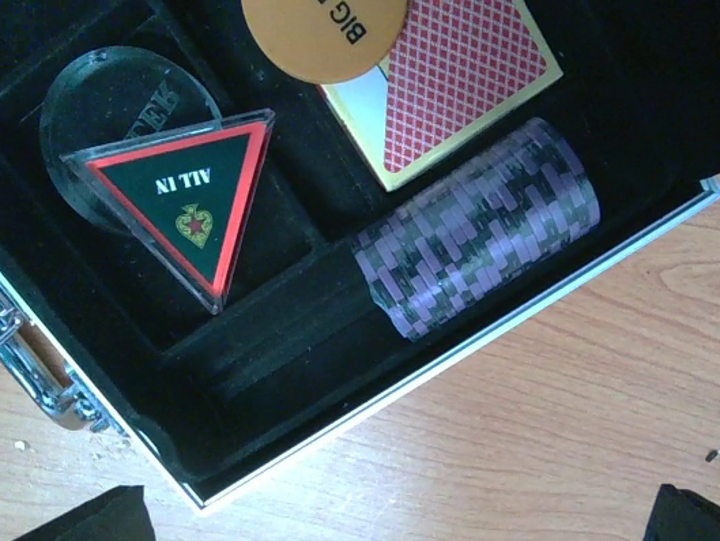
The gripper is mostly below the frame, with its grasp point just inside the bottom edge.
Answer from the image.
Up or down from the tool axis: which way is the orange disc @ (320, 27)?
up
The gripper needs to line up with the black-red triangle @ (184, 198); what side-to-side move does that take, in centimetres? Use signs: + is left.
7.4
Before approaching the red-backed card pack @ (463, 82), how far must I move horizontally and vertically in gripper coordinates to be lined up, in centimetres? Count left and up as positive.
-1.8, 6.9
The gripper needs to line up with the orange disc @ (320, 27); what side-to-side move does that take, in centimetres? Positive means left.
2.5
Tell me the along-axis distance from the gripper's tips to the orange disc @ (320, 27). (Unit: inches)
4.2
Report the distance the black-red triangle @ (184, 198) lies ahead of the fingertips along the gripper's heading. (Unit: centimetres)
10.6
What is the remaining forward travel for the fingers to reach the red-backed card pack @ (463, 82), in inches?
4.2
